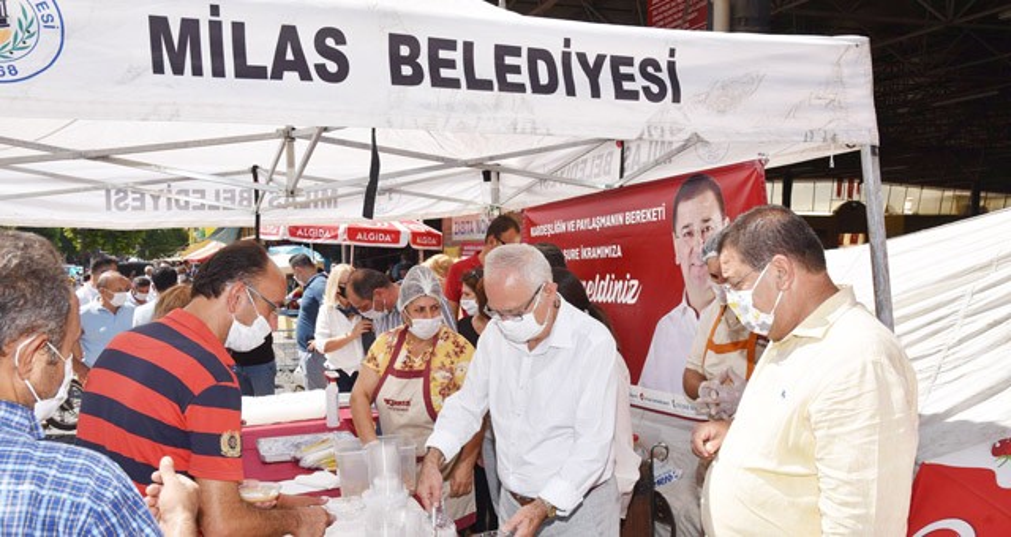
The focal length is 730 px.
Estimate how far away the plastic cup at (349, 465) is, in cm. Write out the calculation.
Edge pixels: (348, 439), (355, 497)
True size ≈ 20.2 cm
Apparent size = √((355 - 348)² + (497 - 439)²) = 58 px
Distance from the camera = focal length · true size / apparent size = 730 · 20.2 / 58 = 254.2 cm
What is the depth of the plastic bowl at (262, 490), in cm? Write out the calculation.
Edge pixels: (239, 488), (280, 493)
True size ≈ 11.9 cm
Apparent size = √((280 - 239)² + (493 - 488)²) = 41 px
Distance from the camera = focal length · true size / apparent size = 730 · 11.9 / 41 = 211.9 cm
